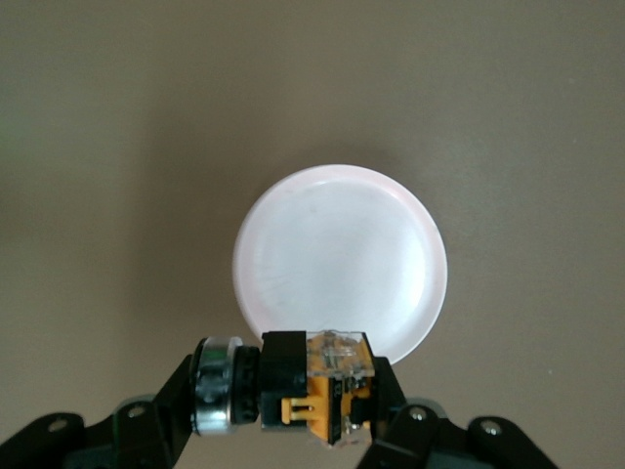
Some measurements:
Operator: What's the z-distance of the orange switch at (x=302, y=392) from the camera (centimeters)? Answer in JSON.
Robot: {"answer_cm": 12.6}
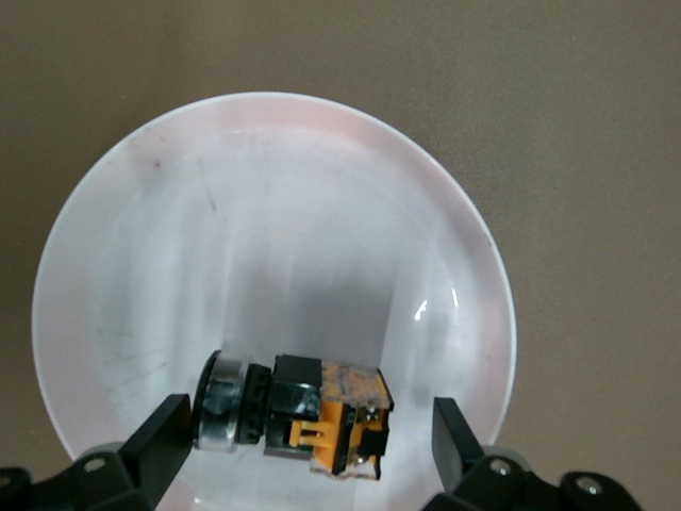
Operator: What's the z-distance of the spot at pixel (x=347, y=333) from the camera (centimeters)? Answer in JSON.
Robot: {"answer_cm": 16.9}
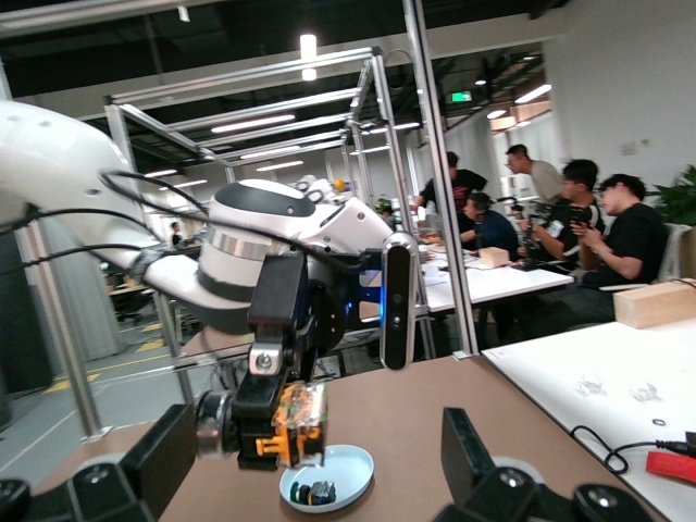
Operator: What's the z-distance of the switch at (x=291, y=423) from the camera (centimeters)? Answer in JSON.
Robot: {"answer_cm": 25.9}
